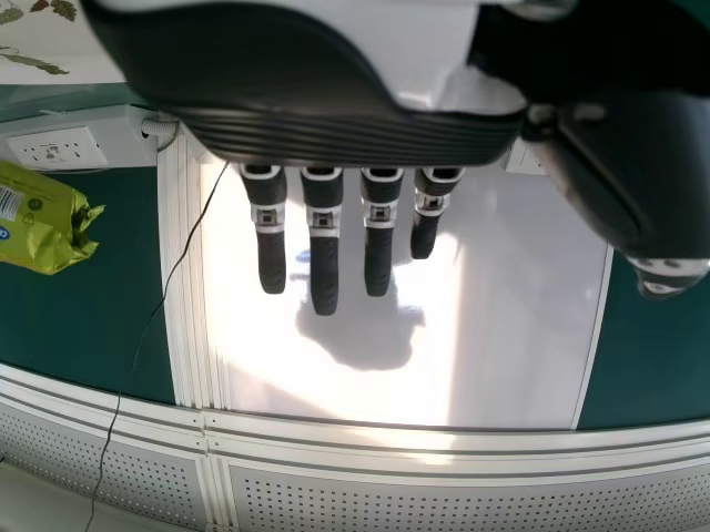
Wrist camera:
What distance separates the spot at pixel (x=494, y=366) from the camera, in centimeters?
Approx. 64.1 cm.
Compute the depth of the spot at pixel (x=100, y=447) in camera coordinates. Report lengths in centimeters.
Approx. 74.5 cm.
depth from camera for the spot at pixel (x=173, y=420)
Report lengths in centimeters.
Approx. 71.1 cm.
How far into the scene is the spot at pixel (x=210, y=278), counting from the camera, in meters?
Approx. 0.654 m.
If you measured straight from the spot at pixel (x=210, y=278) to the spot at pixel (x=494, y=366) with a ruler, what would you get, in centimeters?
Approx. 46.1 cm.
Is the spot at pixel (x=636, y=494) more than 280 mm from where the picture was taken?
Yes.
